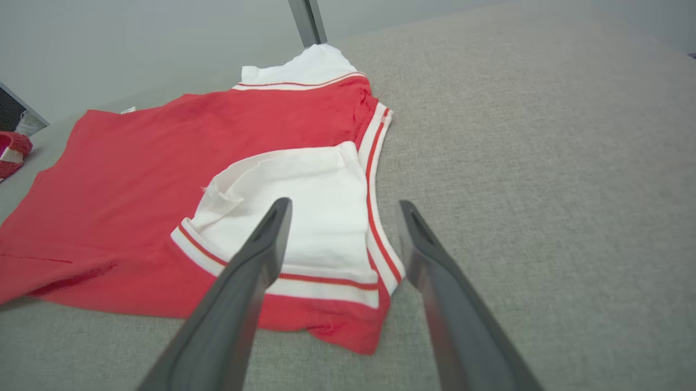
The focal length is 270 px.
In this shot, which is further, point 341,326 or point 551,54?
point 551,54

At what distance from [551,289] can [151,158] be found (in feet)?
1.172

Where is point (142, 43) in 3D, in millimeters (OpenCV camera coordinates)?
(-537, -392, 679)

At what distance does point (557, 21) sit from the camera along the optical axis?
28.7 cm

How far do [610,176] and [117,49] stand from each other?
101.8 centimetres

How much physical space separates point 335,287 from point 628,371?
0.455ft

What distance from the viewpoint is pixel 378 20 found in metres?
0.629

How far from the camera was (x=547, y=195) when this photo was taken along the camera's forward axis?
0.523ft

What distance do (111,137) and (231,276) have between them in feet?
1.279

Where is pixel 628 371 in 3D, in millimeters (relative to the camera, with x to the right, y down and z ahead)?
(121, 77, 105)

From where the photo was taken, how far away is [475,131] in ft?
0.659

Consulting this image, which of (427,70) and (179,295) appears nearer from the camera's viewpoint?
(179,295)

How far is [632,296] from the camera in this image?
119mm

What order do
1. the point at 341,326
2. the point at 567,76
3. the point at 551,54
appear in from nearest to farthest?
the point at 341,326 → the point at 567,76 → the point at 551,54

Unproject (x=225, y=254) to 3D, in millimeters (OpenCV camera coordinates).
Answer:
(-82, 43, 180)

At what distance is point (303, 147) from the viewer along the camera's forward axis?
0.228 meters

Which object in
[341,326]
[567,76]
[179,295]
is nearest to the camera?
[341,326]

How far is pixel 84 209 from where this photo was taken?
0.256 meters

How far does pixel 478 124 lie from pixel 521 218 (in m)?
0.085

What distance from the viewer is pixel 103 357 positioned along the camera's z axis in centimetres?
16.6

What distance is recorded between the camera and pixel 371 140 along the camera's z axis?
0.696 ft

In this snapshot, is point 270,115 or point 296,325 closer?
point 296,325

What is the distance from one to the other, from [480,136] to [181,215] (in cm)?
24.6
